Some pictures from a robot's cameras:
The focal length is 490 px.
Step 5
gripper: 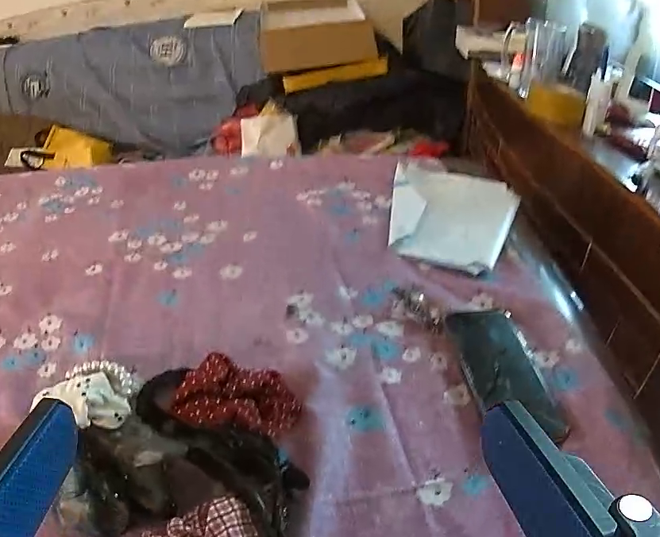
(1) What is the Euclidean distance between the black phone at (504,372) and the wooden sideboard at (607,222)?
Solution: 34.7 cm
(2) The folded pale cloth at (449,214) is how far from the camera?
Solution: 62.0 cm
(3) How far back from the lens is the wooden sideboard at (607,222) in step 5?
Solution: 60.7 cm
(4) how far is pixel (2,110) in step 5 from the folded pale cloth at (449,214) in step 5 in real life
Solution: 180.4 cm
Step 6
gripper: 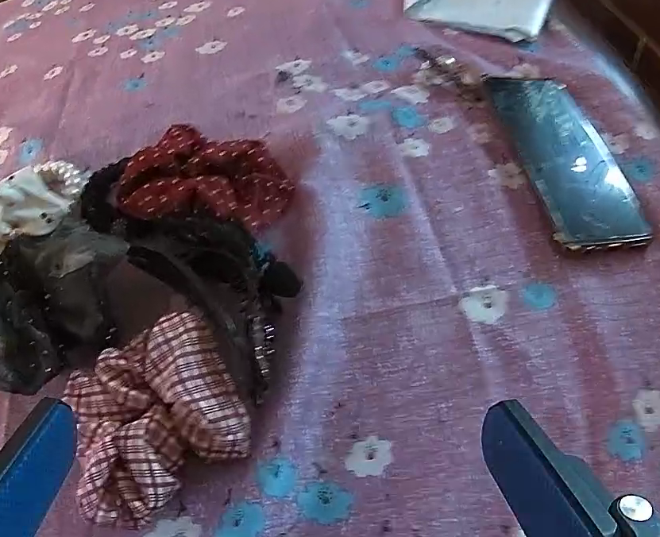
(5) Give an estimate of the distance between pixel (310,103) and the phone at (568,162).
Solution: 18.2 cm
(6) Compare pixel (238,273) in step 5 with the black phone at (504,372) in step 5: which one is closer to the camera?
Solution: The black phone at (504,372) in step 5
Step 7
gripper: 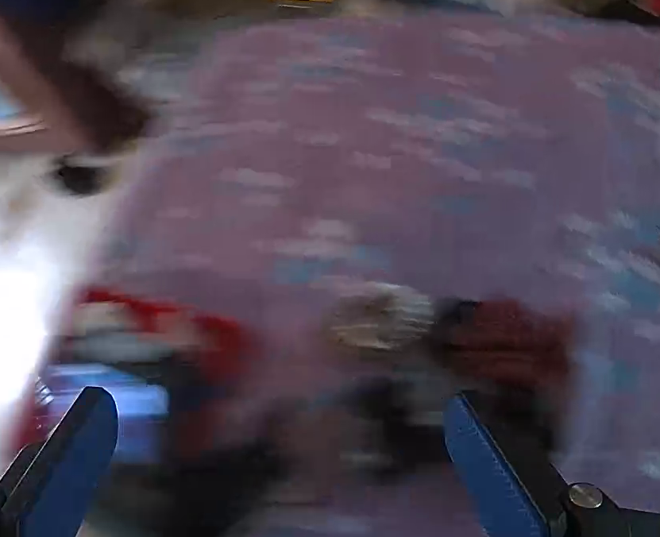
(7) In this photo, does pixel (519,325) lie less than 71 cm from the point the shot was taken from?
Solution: Yes
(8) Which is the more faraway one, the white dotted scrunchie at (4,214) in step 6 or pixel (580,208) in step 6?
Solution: Pixel (580,208) in step 6
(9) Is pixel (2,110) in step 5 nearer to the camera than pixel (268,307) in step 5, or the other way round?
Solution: Pixel (268,307) in step 5
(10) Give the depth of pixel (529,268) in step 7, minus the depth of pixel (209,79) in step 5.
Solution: -113.5 cm
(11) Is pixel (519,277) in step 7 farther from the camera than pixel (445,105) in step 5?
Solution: No
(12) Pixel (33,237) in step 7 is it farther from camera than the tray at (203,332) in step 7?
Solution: Yes
